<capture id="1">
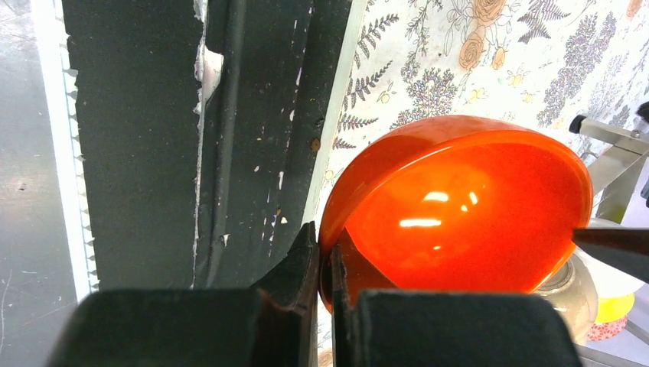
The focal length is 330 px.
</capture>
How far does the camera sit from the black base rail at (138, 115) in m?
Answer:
0.173
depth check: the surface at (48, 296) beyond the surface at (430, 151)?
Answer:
Yes.
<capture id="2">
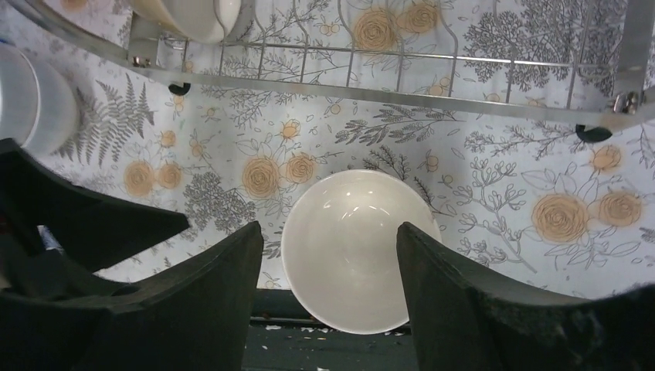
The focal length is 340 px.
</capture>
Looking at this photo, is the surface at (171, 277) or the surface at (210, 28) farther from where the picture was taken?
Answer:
surface at (210, 28)
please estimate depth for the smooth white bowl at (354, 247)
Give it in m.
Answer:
0.302
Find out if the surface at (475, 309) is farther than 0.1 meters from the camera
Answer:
No.
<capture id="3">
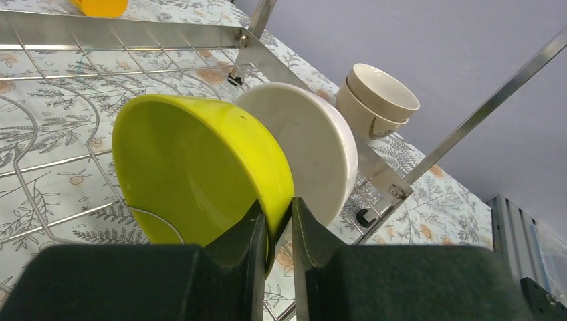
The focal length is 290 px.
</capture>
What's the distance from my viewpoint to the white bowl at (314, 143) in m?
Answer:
0.181
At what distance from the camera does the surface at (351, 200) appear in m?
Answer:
0.354
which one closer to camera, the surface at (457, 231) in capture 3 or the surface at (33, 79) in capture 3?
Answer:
surface at (33, 79) in capture 3
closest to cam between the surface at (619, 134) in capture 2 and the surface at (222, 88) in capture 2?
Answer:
surface at (619, 134) in capture 2
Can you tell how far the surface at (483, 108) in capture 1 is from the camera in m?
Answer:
0.317
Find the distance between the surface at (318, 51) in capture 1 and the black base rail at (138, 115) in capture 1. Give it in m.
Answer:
0.113
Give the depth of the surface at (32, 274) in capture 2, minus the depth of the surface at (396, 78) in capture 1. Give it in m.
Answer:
-0.136
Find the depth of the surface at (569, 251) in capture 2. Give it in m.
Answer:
0.259
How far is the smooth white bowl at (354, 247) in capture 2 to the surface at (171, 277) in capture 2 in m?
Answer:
0.226
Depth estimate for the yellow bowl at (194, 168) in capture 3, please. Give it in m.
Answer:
0.184
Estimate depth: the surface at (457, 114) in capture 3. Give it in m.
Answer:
0.542
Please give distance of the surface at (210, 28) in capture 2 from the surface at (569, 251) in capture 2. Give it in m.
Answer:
0.342
